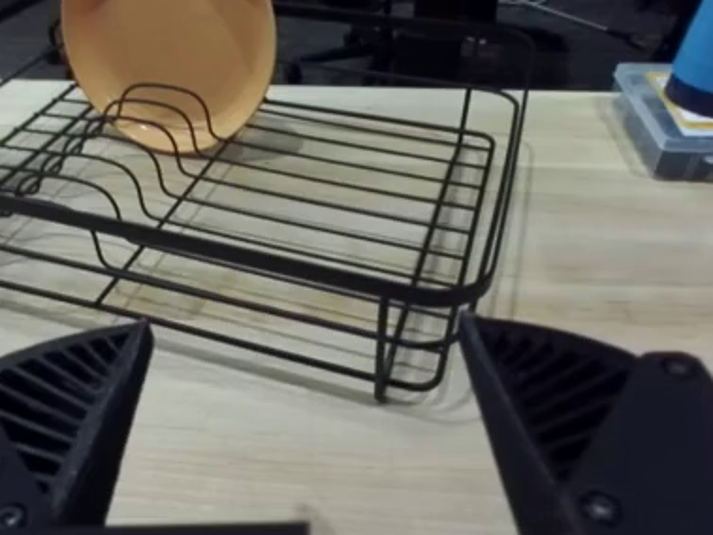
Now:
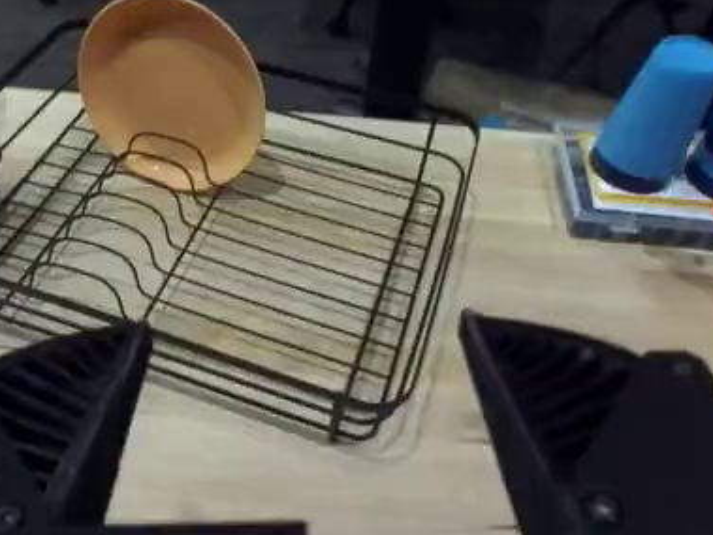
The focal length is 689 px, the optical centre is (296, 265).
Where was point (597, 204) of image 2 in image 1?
[685, 132]
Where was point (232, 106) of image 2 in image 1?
[237, 45]
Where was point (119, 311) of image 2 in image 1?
[100, 264]
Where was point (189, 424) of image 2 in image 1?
[186, 387]
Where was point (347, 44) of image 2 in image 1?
hidden
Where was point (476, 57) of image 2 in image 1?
hidden
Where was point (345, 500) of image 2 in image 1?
[406, 473]
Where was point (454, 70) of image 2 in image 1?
hidden
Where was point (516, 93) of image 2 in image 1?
hidden
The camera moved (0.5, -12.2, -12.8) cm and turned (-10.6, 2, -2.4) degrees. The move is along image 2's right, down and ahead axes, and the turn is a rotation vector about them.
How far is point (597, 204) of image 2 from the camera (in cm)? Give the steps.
Same point in image 1: (685, 132)
Lens distortion: small
Corrected for the turn = (685, 132) rotated by (10.6, -2, 2.4) degrees = (681, 14)
Disparity in y = 14 - 204 = -190 px
Pixels from centre = 14 - 265 = -251 px
Depth = (focal length * move down - pixels from centre * move ahead) / disparity = (689 * (-12.2) - (-251) * (-12.8)) / (-190) = (-8405.8 - 3212.8) / (-190) = -11618.6 / (-190) = 61.2 cm
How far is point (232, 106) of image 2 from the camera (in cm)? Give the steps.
Same point in image 1: (237, 45)
Lens distortion: small
Corrected for the turn = (237, 45) rotated by (10.6, -2, 2.4) degrees = (220, -110)
Disparity in y = -110 - 106 = -216 px
Pixels from centre = -110 - 265 = -375 px
Depth = (focal length * move down - pixels from centre * move ahead) / disparity = (689 * (-12.2) - (-375) * (-12.8)) / (-216) = (-8405.8 - 4800) / (-216) = -13205.8 / (-216) = 61.1 cm
